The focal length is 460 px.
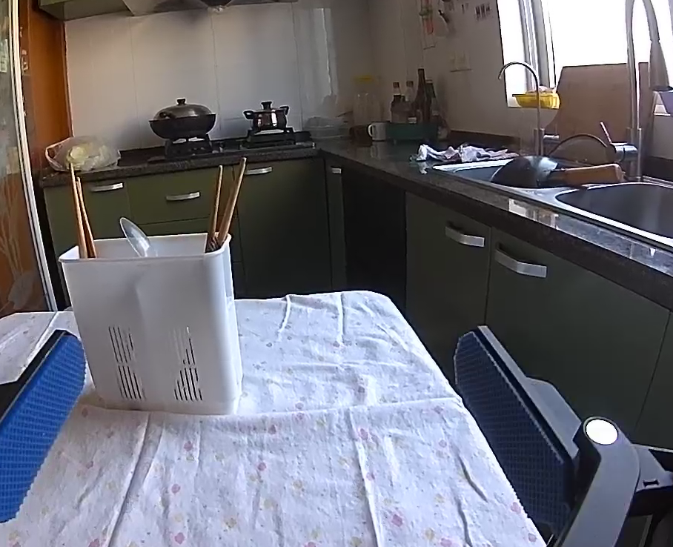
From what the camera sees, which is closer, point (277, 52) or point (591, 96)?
point (591, 96)

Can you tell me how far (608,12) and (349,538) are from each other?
1.51 meters

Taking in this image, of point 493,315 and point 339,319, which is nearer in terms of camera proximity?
point 339,319

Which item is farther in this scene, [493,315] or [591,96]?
[591,96]

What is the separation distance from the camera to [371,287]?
1.57 m

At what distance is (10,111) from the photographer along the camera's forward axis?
141.6 centimetres

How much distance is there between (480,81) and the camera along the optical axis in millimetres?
1616

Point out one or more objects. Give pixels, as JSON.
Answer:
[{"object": "steel sink", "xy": [662, 214]}]

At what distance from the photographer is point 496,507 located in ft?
0.91

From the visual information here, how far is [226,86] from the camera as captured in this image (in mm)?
2262

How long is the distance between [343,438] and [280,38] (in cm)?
238.1

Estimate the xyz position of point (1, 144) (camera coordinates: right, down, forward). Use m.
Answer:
(-1.270, -0.465, 1.351)

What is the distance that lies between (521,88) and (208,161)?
1304mm

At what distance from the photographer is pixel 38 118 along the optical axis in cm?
168.8

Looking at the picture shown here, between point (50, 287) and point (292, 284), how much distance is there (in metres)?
1.14

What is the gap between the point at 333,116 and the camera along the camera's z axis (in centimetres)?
246.9

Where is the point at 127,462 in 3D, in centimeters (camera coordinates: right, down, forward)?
(-16.3, 16.2, 32.5)

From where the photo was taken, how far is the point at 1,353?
1.533 ft
